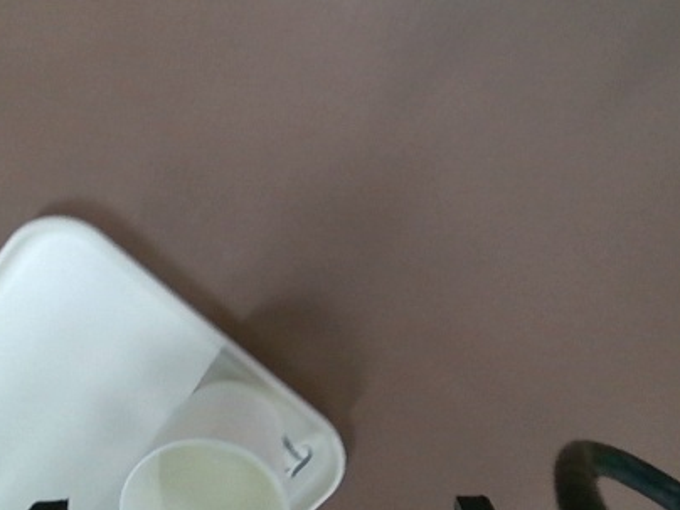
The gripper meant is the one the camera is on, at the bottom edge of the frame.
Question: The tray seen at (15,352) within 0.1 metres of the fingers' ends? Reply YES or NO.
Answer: NO.

